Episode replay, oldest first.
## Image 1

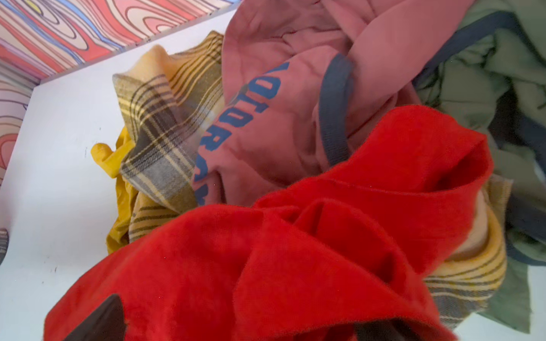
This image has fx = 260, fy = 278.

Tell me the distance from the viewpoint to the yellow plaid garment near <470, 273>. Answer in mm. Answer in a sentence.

The distance between the lens and the yellow plaid garment near <470, 273> is 190 millimetres.

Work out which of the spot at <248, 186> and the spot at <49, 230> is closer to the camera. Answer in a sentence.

In the comparison between the spot at <248, 186> and the spot at <49, 230>, the closer to the camera is the spot at <248, 186>.

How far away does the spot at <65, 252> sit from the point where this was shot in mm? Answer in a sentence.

The range from the camera to the spot at <65, 252> is 396 millimetres.

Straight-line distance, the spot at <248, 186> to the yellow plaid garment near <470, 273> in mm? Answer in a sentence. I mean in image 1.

The 3D distance between the spot at <248, 186> and the yellow plaid garment near <470, 273> comes to 153 millimetres.

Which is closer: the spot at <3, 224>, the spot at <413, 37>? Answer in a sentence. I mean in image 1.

Of the spot at <3, 224> and the spot at <413, 37>, the lower depth value goes to the spot at <413, 37>.

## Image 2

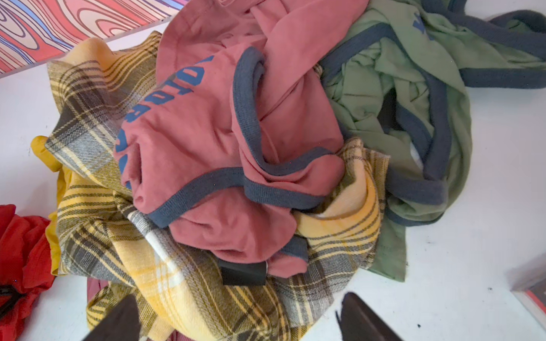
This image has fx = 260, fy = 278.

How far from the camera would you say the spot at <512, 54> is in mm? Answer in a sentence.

From the lens, the spot at <512, 54> is about 251 millimetres away.

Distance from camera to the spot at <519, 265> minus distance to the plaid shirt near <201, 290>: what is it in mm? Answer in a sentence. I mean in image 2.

From the camera, the spot at <519, 265> is more distant than the plaid shirt near <201, 290> by 39 millimetres.

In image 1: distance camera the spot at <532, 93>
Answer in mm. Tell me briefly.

The scene depth at the spot at <532, 93> is 233 millimetres.

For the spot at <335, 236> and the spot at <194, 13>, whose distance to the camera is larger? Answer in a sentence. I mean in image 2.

Comparing how far the spot at <335, 236> and the spot at <194, 13> are from the camera, the farther is the spot at <194, 13>.

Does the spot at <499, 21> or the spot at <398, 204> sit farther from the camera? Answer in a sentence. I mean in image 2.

When the spot at <499, 21> and the spot at <398, 204> are compared by camera distance, the farther is the spot at <499, 21>.

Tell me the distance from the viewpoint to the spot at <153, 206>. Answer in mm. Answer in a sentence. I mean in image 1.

The estimated depth of the spot at <153, 206> from the camera is 215 millimetres.

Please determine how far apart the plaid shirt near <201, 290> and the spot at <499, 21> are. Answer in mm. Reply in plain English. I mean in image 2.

Straight-line distance, the plaid shirt near <201, 290> to the spot at <499, 21>: 356 millimetres.

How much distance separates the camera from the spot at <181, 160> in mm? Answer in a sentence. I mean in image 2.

The spot at <181, 160> has a depth from the camera of 194 millimetres.

